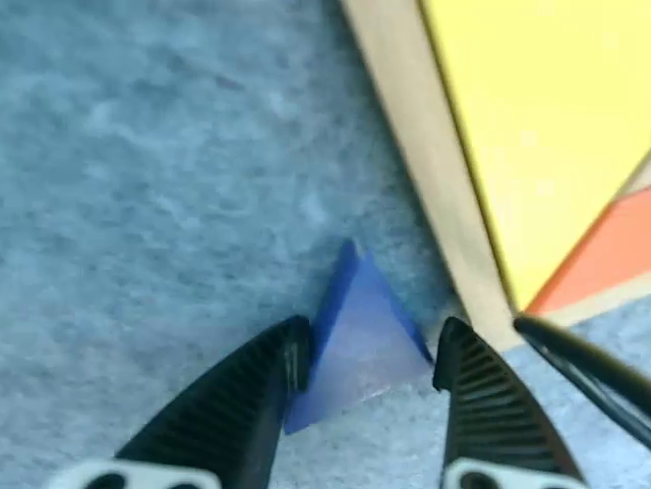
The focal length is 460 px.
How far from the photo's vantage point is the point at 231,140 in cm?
8.6

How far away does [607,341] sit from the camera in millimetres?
139

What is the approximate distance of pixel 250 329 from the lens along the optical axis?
0.116 meters

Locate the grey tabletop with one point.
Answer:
(153, 154)

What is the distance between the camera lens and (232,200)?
0.307ft

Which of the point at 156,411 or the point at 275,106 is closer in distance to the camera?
the point at 275,106

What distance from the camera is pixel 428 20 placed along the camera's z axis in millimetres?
70

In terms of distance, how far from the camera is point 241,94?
0.267 feet

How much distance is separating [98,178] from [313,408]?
75mm

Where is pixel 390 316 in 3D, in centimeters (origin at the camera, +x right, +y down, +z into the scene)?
(1.2, 1.7, 10.7)

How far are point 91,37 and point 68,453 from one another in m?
0.119

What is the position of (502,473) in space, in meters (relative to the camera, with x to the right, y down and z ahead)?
(0.026, 0.036, 0.073)

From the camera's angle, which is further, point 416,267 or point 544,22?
point 416,267

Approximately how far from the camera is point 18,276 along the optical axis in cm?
9.7

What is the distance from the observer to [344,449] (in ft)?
0.506

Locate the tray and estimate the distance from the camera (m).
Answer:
(427, 173), 0.087 m

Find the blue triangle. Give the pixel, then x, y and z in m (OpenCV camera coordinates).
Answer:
[355, 341], at (0.005, 0.023, 0.109)

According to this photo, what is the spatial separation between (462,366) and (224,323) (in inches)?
2.24

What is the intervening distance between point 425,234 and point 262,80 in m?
0.049
